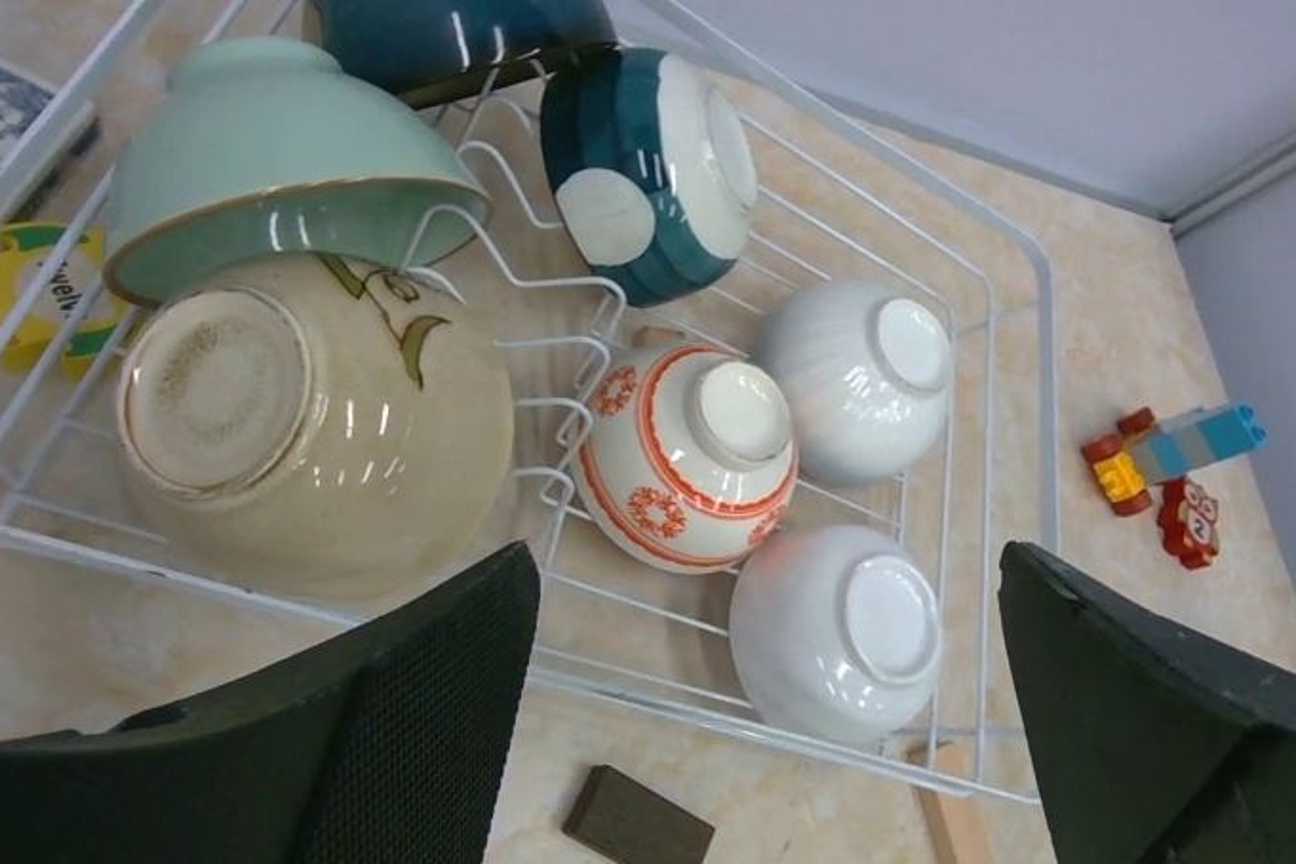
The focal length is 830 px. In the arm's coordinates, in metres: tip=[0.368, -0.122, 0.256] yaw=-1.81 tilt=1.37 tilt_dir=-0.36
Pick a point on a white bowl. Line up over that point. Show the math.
White bowl: pixel (830, 617)
Spot straight below the gripper: (457, 728)
Gap right in the image ~ 0.132 m
Gap up in the image ~ 0.048 m
Image right, in the arm's axes = (cos(yaw), sin(yaw)) = (cos(-1.81), sin(-1.81)) = (-0.237, -0.972)
Image up, in the arm's axes = (-sin(yaw), cos(yaw)) = (0.972, -0.237)
Move = gap right * image right + gap up * image up = 0.132 * (-0.237, -0.972) + 0.048 * (0.972, -0.237) = (0.015, -0.140) m
New position = tip + move = (0.368, -0.122) + (0.015, -0.140) = (0.383, -0.262) m
Distance to move = sqrt(0.015**2 + (-0.140)**2) = 0.141 m
Lined up to begin with (within 0.02 m)? 0.141 >= 0.02, so no
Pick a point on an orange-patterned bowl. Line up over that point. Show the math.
Orange-patterned bowl: pixel (686, 461)
Spot straight below the gripper: (457, 728)
Gap right in the image ~ 0.057 m
Gap up in the image ~ 0.103 m
Image right, in the arm's axes = (cos(yaw), sin(yaw)) = (cos(-1.81), sin(-1.81)) = (-0.237, -0.972)
Image up, in the arm's axes = (-sin(yaw), cos(yaw)) = (0.972, -0.237)
Move = gap right * image right + gap up * image up = 0.057 * (-0.237, -0.972) + 0.103 * (0.972, -0.237) = (0.087, -0.080) m
New position = tip + move = (0.368, -0.122) + (0.087, -0.080) = (0.455, -0.202) m
Distance to move = sqrt(0.087**2 + (-0.080)**2) = 0.118 m
Lined up to begin with (within 0.02 m)? 0.118 >= 0.02, so no
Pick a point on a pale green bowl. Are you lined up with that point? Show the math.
Pale green bowl: pixel (282, 160)
Spot straight below the gripper: (457, 728)
Gap right in the image ~ -0.103 m
Gap up in the image ~ 0.126 m
Image right, in the arm's axes = (cos(yaw), sin(yaw)) = (cos(-1.81), sin(-1.81)) = (-0.237, -0.972)
Image up, in the arm's axes = (-sin(yaw), cos(yaw)) = (0.972, -0.237)
Move = gap right * image right + gap up * image up = -0.103 * (-0.237, -0.972) + 0.126 * (0.972, -0.237) = (0.147, 0.070) m
New position = tip + move = (0.368, -0.122) + (0.147, 0.070) = (0.515, -0.052) m
Distance to move = sqrt(0.147**2 + 0.070**2) = 0.163 m
Lined up (within 0.02 m)? 0.163 >= 0.02, so no
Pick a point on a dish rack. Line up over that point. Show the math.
Dish rack: pixel (23, 509)
Spot straight below the gripper: (457, 728)
Gap right in the image ~ -0.156 m
Gap up in the image ~ 0.058 m
Image right, in the arm's axes = (cos(yaw), sin(yaw)) = (cos(-1.81), sin(-1.81)) = (-0.237, -0.972)
Image up, in the arm's axes = (-sin(yaw), cos(yaw)) = (0.972, -0.237)
Move = gap right * image right + gap up * image up = -0.156 * (-0.237, -0.972) + 0.058 * (0.972, -0.237) = (0.093, 0.138) m
New position = tip + move = (0.368, -0.122) + (0.093, 0.138) = (0.461, 0.016) m
Distance to move = sqrt(0.093**2 + 0.138**2) = 0.166 m
Lined up to begin with (within 0.02 m)? 0.166 >= 0.02, so no
